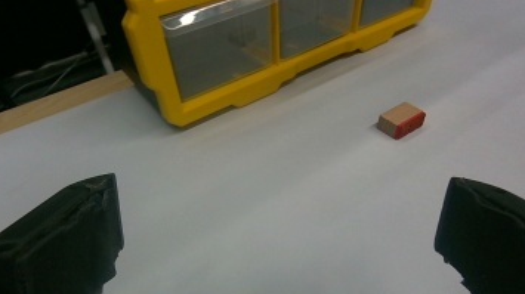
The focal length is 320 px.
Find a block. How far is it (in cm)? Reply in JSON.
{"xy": [401, 118], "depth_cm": 28.7}
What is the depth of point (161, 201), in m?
0.264
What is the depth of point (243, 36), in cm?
30.8
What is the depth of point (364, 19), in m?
0.390
